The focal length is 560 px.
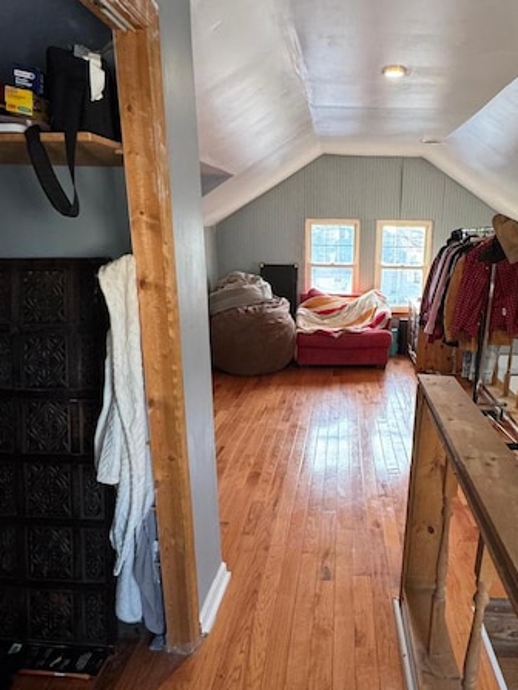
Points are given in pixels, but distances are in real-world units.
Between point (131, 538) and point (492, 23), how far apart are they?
99.5 inches

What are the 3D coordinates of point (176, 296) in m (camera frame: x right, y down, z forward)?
(-0.23, -0.13, 1.70)

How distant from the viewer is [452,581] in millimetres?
2147

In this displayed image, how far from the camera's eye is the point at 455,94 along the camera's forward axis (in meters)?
3.65

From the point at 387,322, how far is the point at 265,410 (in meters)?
2.26

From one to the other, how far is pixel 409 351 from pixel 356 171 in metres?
2.51

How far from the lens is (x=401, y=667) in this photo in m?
1.70

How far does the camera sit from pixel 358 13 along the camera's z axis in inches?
96.0

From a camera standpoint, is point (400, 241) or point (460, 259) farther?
point (400, 241)

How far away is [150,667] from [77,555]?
1.45 ft

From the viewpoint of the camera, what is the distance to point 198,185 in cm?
204

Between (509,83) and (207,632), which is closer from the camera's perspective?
(207,632)

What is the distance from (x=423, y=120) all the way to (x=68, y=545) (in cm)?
413

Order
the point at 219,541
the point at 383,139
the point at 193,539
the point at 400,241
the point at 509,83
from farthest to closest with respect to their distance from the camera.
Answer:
the point at 400,241 > the point at 383,139 > the point at 509,83 > the point at 219,541 > the point at 193,539

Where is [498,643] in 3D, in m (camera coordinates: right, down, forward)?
(0.79, 0.99, 1.67)

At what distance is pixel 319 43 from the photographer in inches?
112

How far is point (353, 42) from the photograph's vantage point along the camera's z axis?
2793mm

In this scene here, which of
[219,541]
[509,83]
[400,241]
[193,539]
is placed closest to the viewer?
[193,539]

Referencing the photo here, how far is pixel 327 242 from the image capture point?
7641 mm

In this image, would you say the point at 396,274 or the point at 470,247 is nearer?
the point at 470,247

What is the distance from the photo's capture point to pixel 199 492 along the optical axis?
1945 millimetres

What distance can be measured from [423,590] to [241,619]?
698 millimetres

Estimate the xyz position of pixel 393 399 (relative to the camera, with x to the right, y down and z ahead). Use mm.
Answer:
(1215, 504, 4822)
